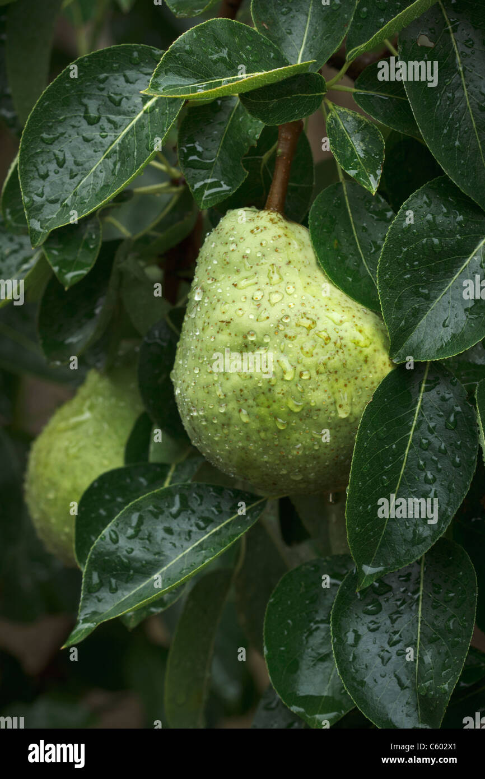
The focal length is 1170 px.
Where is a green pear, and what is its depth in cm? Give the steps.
Location: (274, 357)
Endpoints: (248, 208), (297, 493)
Apparent size = sqrt((297 - 248)^2 + (493 - 208)^2) = 289 px
Actual size ≈ 9.0 cm
Depth = focal length * actual size / apparent size = 1170 * 9.0 / 289 = 36.4 cm
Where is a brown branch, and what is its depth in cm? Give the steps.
Location: (283, 164)
Endpoints: (273, 210), (292, 121)
Apparent size = sqrt((292 - 273)^2 + (210 - 121)^2) = 91 px
Actual size ≈ 3.0 cm
Depth = focal length * actual size / apparent size = 1170 * 3.0 / 91 = 38.6 cm
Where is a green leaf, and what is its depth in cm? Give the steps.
Location: (409, 469)
Endpoints: (368, 584), (440, 366)
Apparent size = sqrt((440 - 368)^2 + (584 - 366)^2) = 230 px
Actual size ≈ 6.9 cm
Depth = focal length * actual size / apparent size = 1170 * 6.9 / 230 = 35.1 cm
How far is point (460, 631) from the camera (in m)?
0.366
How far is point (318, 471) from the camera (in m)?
0.372
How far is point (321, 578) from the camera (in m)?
0.406
